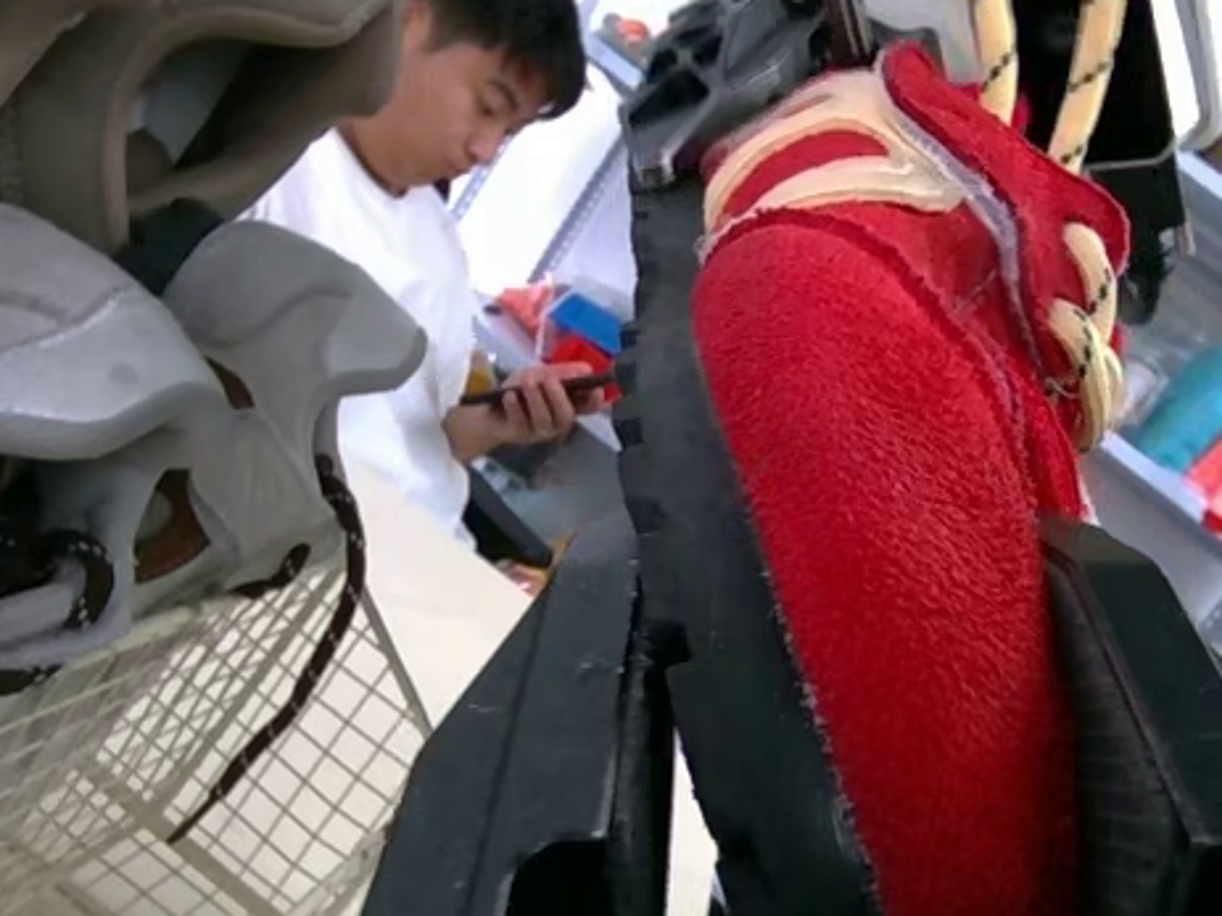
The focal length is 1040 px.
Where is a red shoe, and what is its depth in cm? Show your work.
Pixel: (851, 415)
Endpoints: (643, 555), (1043, 585)
Size in pixels = sqrt((1043 - 643)**2 + (585 - 555)**2) = 401 px
Physical size ~ 2.9 cm
Depth = focal length * physical size / size in pixels = 1040 * 2.9 / 401 = 7.5 cm
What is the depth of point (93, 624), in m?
0.18
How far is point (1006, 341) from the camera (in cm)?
10.3
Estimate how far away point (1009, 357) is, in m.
0.10
